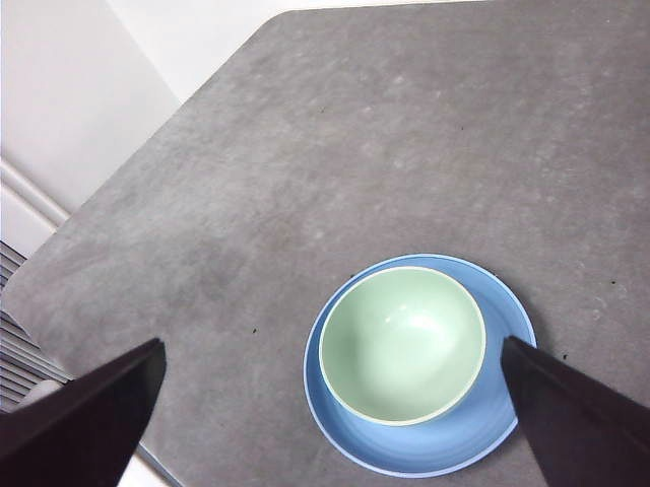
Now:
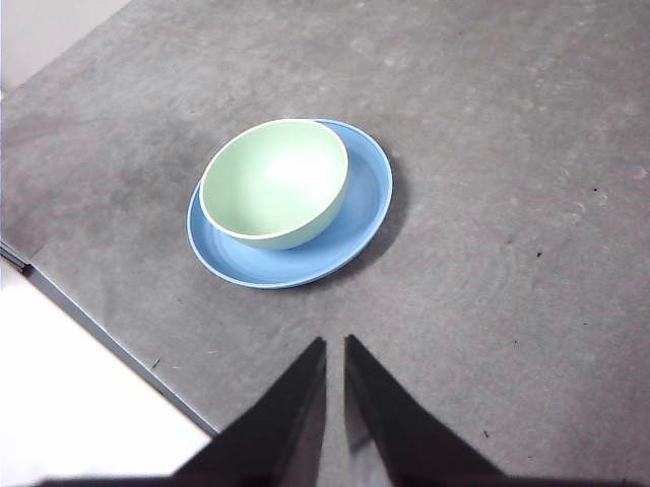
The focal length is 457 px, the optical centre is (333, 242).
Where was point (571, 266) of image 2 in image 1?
[599, 368]
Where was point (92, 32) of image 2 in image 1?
[132, 158]
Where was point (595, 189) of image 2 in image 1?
[613, 281]
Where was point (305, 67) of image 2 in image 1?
[321, 175]
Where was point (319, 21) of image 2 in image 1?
[331, 129]
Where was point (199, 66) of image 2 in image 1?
[227, 183]
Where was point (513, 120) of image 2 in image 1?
[523, 213]
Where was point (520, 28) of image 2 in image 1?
[519, 118]
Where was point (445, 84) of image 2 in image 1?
[453, 182]
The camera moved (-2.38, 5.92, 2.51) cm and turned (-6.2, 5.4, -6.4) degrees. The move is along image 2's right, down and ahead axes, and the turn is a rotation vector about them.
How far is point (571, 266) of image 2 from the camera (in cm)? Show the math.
Same point in image 1: (599, 368)
Lens distortion: small
Without the rotation = (599, 368) rotated by (6.2, -5.4, 6.4) degrees = (527, 336)
Shift in y = 336 - 266 = 70 px
Pixels from centre = 336 - 242 = 94 px
Depth = (focal length · move down - pixels from centre · move ahead) / shift = (457 · 5.92 - 94 · 2.51) / 70 = (2705.44 - 235.94) / 70 = 2469.5 / 70 = 35.3 cm
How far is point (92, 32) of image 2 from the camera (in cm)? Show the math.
Same point in image 1: (132, 158)
Lens distortion: small
Without the rotation = (132, 158) rotated by (6.2, -5.4, 6.4) degrees = (86, 74)
Shift in y = 74 - 32 = 42 px
Pixels from centre = 74 - 242 = -168 px
Depth = (focal length · move down - pixels from centre · move ahead) / shift = (457 · 5.92 - (-168) · 2.51) / 42 = (2705.44 - (-421.68)) / 42 = 3127.12 / 42 = 74.5 cm
